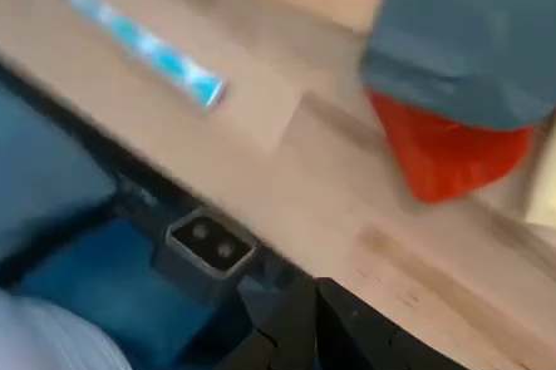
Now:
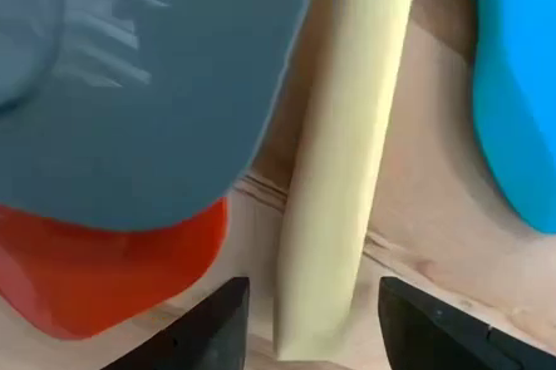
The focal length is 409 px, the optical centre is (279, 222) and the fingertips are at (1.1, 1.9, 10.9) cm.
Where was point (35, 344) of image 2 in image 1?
[404, 214]
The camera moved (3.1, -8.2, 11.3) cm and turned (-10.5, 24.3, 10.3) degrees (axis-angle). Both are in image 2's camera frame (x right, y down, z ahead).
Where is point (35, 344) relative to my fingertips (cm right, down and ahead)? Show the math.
Match in image 1: (404, 214)
Lens distortion: small
Corrected for the turn = (404, 214) rotated by (10.5, -24.3, -10.3) degrees = (218, 132)
Parallax in y = 132 − 344 = -212 px
Pixels from centre = 132 − 222 = -90 px
Depth = (focal length × move down − pixels from centre × move ahead) / parallax = (409 × (-8.2) − (-90) × 11.3) / (-212) = (-3353.8 − (-1017)) / (-212) = -2336.8 / (-212) = 11.0 cm
Right of the camera = (x − centre x) × depth / focal length = (35 − 279) × 11.0 / 409 = -6.6 cm
Down from the camera = (y − centre y) × depth / focal length = (344 − 222) × 11.0 / 409 = 3.3 cm
Offset = (right, down, depth) − fingertips = (-6.6, 3.3, 11.0) − (1.1, 1.9, 10.9) = (-7.7, 1.4, 0.1) cm
Would closing now pinch that exact spot? no
